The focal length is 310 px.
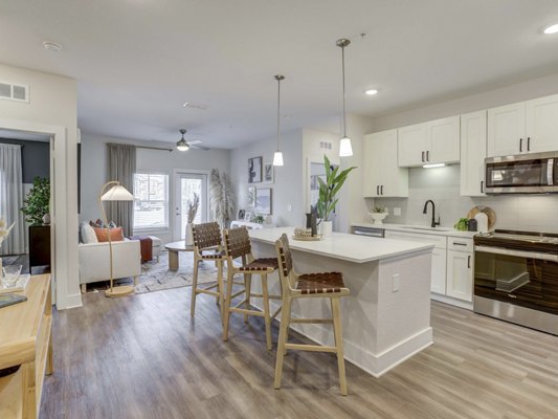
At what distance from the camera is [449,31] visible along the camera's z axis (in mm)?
2618

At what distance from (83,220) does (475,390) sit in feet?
23.7

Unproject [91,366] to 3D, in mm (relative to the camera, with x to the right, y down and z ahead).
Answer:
(-1460, 1218, 2392)

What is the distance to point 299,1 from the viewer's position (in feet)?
7.26

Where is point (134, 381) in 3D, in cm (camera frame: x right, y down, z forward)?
(-103, 123, 220)

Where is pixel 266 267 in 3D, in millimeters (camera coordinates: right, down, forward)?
(-111, 507, 2711)

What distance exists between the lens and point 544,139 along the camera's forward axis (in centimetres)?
329

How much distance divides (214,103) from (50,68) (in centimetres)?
194

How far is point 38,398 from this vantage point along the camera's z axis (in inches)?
57.5

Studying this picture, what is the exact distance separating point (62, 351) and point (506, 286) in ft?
14.2

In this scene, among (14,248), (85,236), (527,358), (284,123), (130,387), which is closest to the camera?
(130,387)

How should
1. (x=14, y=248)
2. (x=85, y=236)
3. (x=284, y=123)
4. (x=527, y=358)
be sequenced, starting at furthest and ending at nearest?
(x=14, y=248) → (x=284, y=123) → (x=85, y=236) → (x=527, y=358)

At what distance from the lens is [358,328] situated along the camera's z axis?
247cm

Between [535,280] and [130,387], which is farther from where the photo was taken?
[535,280]

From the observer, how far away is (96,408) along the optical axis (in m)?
1.93

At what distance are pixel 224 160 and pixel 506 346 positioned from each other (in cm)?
729

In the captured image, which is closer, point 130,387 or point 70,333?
point 130,387

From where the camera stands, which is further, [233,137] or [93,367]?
[233,137]

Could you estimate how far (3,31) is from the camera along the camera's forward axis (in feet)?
8.44

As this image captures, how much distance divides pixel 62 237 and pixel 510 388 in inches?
173

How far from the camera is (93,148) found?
22.3 ft

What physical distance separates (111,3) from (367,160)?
13.1ft

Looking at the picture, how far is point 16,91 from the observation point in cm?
324
